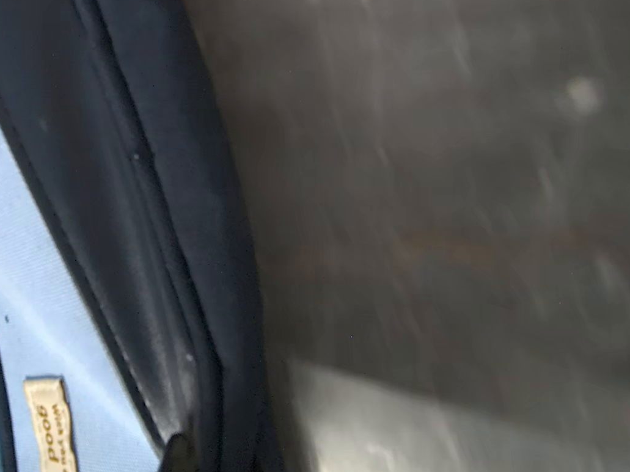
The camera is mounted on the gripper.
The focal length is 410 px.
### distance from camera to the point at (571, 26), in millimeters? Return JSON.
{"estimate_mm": 91}

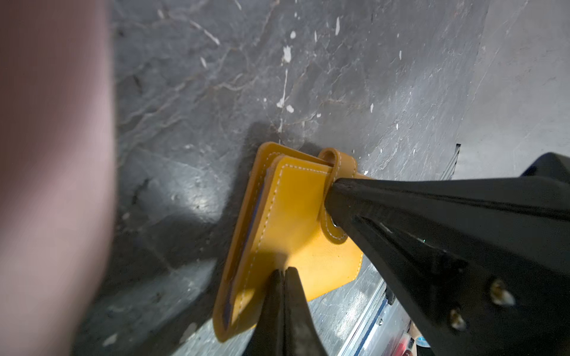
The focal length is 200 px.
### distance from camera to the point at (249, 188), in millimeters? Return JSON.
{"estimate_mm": 80}

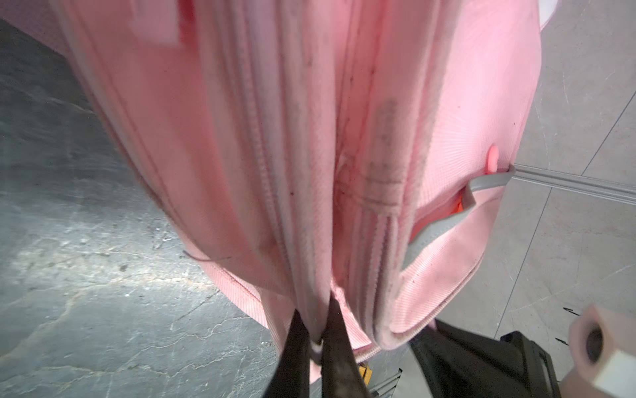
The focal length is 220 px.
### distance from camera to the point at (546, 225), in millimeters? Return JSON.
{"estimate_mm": 685}

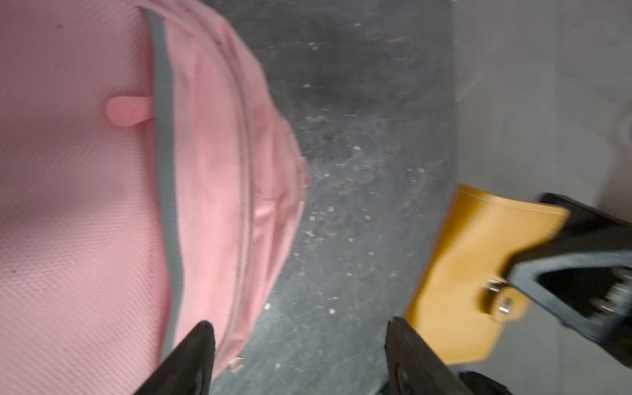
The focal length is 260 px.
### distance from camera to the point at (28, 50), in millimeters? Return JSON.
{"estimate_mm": 100}

